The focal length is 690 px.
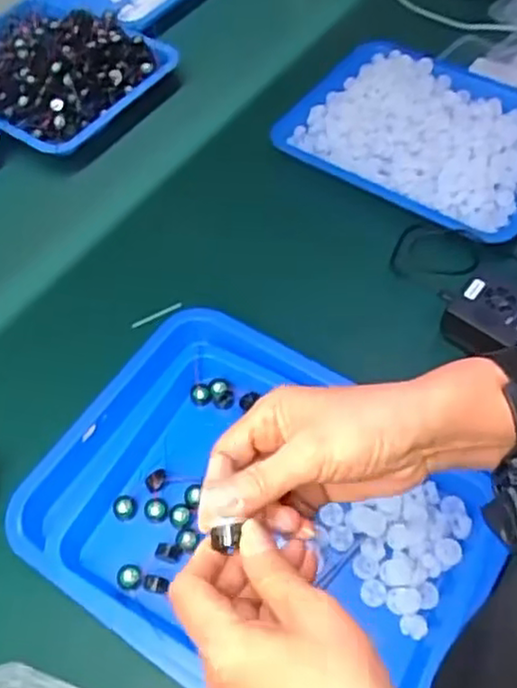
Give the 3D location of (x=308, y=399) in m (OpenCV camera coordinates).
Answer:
(0.026, 0.029, 0.370)

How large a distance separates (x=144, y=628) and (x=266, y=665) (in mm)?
300

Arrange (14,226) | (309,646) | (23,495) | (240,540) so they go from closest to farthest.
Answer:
(309,646), (240,540), (23,495), (14,226)

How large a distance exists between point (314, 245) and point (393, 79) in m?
0.27

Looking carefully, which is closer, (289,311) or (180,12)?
(289,311)

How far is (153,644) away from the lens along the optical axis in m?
0.55

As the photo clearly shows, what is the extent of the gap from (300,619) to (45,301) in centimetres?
59.4

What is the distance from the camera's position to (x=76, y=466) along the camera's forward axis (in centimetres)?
64.7

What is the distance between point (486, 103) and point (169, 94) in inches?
16.42

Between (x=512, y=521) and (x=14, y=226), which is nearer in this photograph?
(x=512, y=521)

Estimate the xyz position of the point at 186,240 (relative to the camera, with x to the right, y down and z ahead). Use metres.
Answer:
(-0.090, -0.129, 0.840)

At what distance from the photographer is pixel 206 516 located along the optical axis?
1.151 feet

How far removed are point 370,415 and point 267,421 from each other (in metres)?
0.06

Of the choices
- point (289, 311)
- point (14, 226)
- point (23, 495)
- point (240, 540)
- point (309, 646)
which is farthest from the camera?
point (14, 226)

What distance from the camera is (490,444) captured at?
14.56 inches

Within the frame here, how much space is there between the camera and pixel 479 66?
921 millimetres

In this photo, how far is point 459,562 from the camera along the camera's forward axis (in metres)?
0.58

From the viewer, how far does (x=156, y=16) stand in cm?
95.0

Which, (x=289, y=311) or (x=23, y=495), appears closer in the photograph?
(x=23, y=495)

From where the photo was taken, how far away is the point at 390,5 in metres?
0.99

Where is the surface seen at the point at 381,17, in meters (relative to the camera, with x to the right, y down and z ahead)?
(0.177, -0.474, 0.988)

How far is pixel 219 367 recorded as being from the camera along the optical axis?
0.69m

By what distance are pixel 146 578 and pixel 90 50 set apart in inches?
26.42
